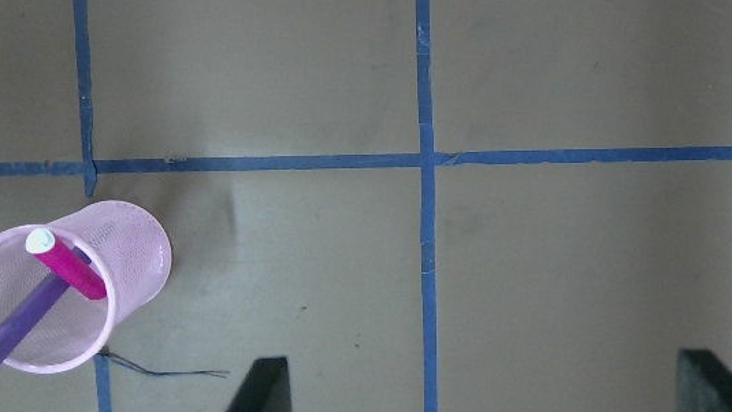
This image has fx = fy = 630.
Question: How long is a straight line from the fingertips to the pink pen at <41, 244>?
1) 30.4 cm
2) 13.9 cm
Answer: 1) 30.4 cm

